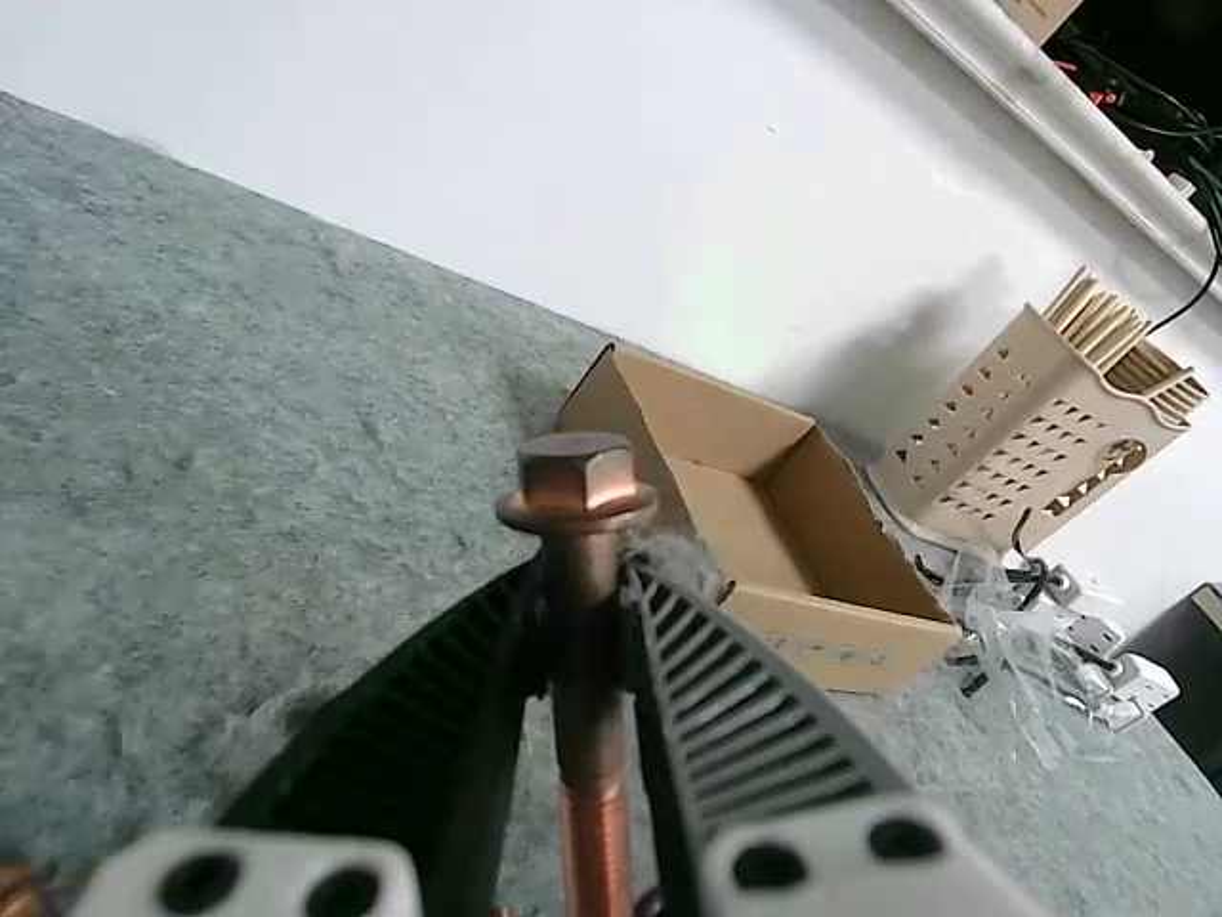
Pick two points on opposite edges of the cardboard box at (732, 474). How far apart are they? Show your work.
True size ≈ 20.5 cm
Opposite edges: (616, 346), (914, 675)
Apparent size = sqrt((914 - 616)^2 + (675 - 346)^2) = 444 px
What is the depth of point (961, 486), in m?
0.641
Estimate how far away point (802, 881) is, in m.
0.070
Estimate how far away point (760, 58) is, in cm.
47.4
